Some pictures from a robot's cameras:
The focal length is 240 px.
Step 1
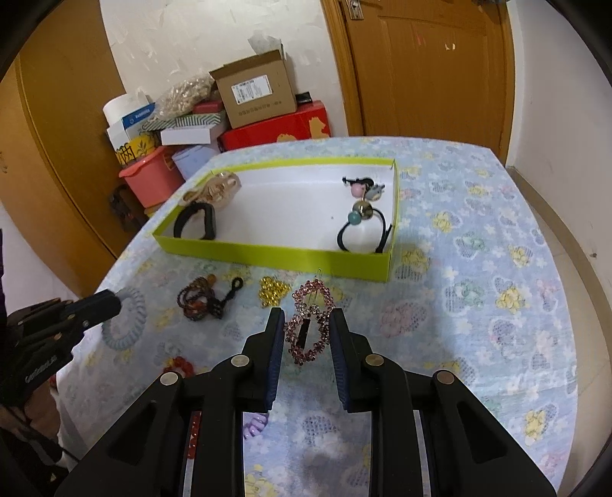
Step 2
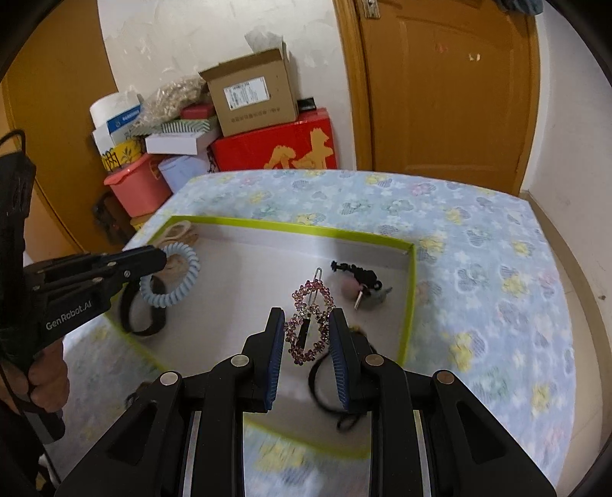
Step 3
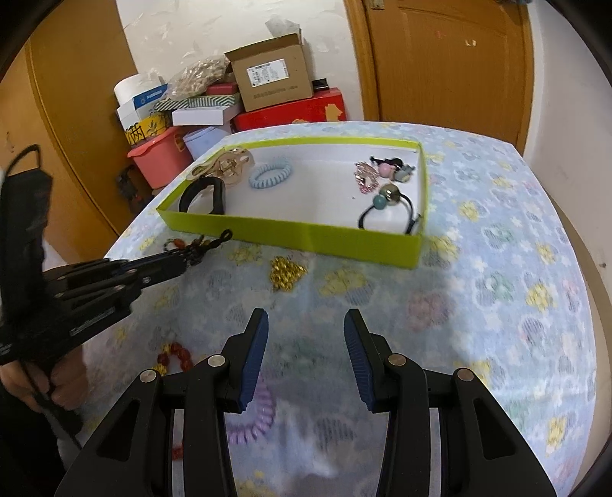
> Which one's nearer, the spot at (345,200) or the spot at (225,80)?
the spot at (345,200)
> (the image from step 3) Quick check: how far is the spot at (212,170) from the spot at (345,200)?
16.5 cm
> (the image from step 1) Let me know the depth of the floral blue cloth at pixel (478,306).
14.1 cm
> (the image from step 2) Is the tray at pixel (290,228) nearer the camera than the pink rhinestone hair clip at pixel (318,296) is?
no
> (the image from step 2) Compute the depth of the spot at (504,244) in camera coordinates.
17.9 cm
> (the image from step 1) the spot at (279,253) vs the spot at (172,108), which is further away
the spot at (172,108)
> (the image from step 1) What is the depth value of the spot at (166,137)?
64.8 cm
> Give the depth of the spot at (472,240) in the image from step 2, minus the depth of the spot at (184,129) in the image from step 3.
-51.9 cm
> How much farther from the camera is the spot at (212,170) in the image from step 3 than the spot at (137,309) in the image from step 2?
6.3 cm
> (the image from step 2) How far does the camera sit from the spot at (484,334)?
13.2 cm
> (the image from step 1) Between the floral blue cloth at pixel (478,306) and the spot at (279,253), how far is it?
16.7 cm
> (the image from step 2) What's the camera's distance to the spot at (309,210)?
26.6 cm
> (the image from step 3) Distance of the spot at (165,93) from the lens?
55.1 cm
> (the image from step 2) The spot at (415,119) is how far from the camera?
68.0 cm
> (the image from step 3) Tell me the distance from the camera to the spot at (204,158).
40.2 cm
